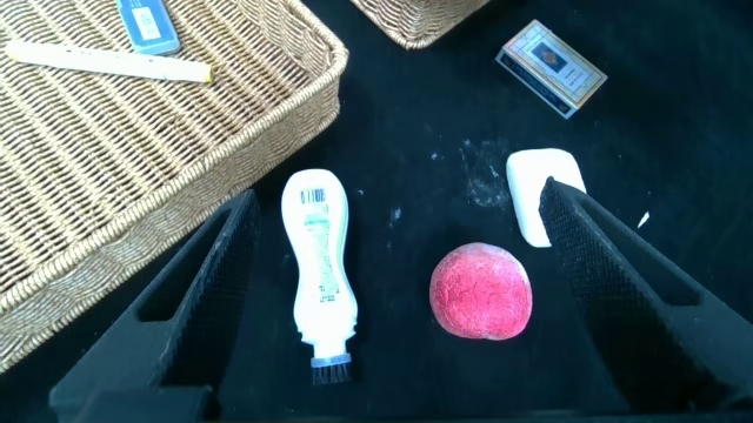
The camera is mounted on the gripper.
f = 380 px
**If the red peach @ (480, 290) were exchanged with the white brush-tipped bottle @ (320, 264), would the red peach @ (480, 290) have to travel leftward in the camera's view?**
yes

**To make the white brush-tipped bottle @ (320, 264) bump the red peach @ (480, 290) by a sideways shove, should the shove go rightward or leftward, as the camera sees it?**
rightward

